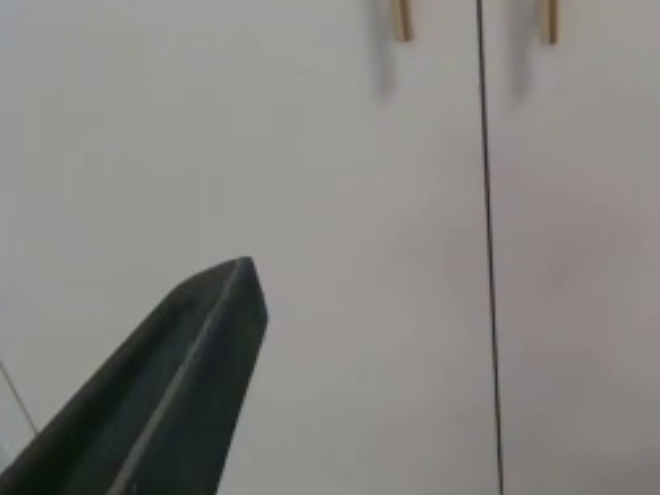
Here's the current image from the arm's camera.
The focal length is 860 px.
### How far is the cabinet doors at column 470, row 179 from me, looking through this camera?
55.5 cm.

### the depth at the surface at column 436, row 451?
71.9 cm.

### Is the surface at column 559, row 302 in front of the surface at column 318, row 438, as seen from the camera? (yes/no)
Yes.

### How far back from the lens is the surface at column 69, row 208?
64.4 cm.

